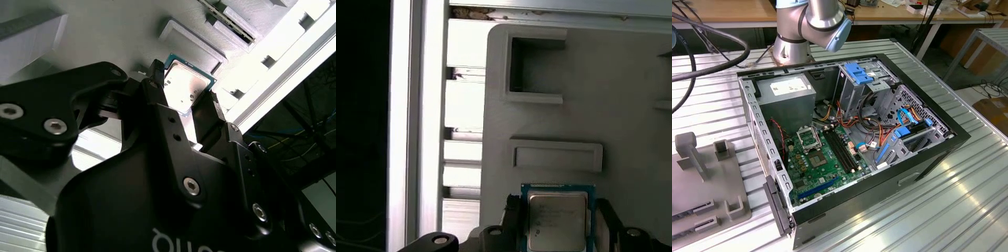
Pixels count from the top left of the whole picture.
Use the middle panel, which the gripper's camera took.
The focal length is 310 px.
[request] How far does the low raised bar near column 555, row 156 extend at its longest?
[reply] 56mm
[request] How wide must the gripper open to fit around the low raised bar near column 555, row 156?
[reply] 18mm
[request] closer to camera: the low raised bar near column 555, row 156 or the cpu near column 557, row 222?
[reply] The cpu
